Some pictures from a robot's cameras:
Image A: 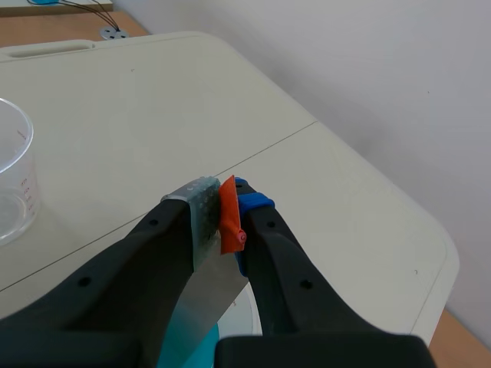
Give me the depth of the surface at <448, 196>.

51.6 centimetres.

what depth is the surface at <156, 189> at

30.4 centimetres.

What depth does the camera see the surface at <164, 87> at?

40.2 centimetres.

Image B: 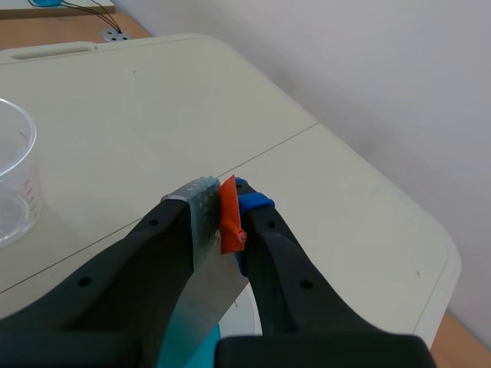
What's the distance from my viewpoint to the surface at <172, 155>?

33.9 centimetres.

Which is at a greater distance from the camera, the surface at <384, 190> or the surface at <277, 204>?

The surface at <384, 190>.

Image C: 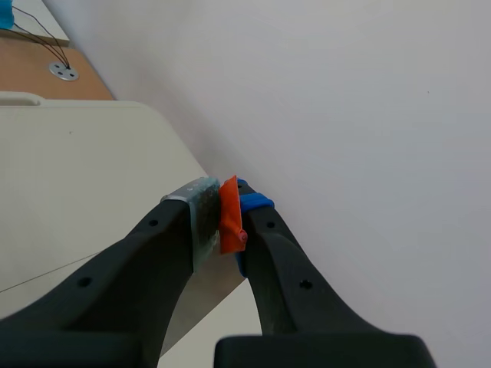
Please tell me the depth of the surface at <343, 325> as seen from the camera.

5.6 centimetres.

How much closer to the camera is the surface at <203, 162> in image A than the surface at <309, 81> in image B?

25.6 centimetres.

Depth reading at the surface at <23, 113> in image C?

42.2 centimetres.

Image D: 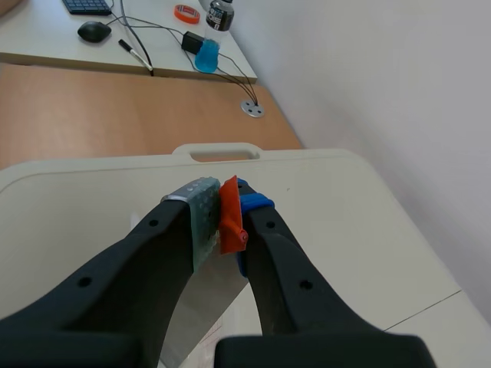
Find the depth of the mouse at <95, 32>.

76.0 centimetres.

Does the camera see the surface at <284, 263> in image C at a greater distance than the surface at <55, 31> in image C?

No.

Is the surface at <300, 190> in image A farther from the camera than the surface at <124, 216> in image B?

Yes.

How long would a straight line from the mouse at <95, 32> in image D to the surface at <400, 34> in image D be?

72.0 centimetres.

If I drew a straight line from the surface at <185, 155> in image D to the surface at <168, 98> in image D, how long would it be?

44.2 centimetres.

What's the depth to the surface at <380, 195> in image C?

55.1 centimetres.

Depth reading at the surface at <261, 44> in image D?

95.2 centimetres.

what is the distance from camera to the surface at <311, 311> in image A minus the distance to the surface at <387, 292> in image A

-25.8 centimetres.

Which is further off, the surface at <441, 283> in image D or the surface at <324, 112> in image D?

The surface at <324, 112> in image D.

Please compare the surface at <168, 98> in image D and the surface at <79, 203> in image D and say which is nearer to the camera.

The surface at <79, 203> in image D.

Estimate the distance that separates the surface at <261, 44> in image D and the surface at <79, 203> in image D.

82.9 centimetres.

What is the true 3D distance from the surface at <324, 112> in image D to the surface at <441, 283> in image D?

48.7 centimetres.

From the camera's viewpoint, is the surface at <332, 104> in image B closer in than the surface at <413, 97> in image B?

No.

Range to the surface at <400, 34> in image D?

57.3 centimetres.

